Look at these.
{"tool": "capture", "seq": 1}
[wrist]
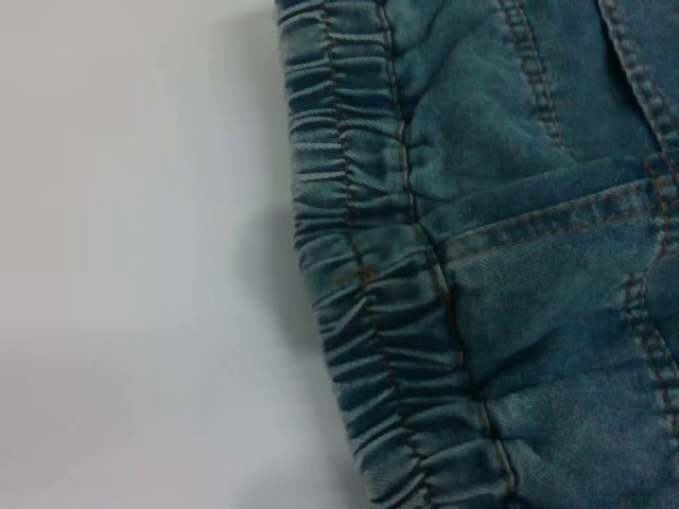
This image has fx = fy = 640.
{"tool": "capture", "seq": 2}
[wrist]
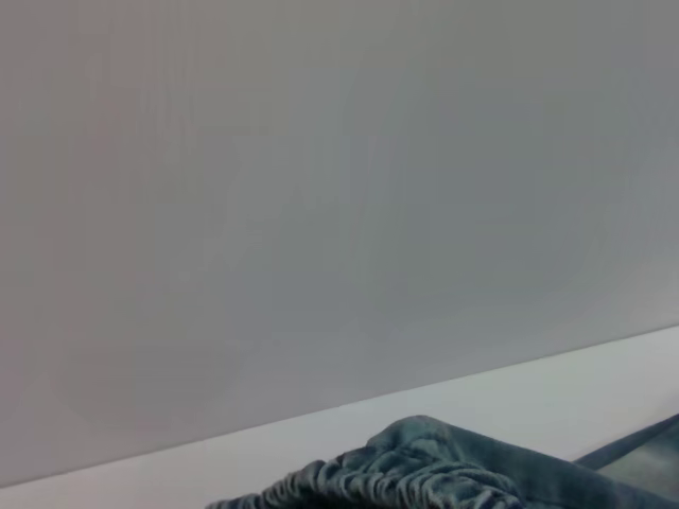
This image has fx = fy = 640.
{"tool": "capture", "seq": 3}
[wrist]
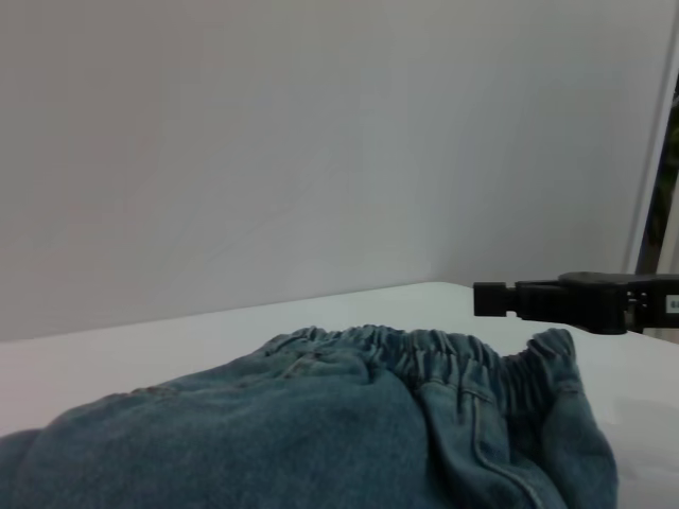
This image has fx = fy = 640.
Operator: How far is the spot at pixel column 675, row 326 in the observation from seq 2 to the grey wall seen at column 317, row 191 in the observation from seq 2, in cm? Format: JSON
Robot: {"result_cm": 41.2}
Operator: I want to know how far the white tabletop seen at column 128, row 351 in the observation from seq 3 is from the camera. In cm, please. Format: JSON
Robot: {"result_cm": 45.1}
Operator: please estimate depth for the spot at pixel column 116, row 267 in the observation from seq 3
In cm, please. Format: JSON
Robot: {"result_cm": 48.4}
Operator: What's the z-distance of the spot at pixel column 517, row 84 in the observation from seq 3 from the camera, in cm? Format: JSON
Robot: {"result_cm": 79.5}
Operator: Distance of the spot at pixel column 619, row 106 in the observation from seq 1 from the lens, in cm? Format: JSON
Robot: {"result_cm": 26.5}
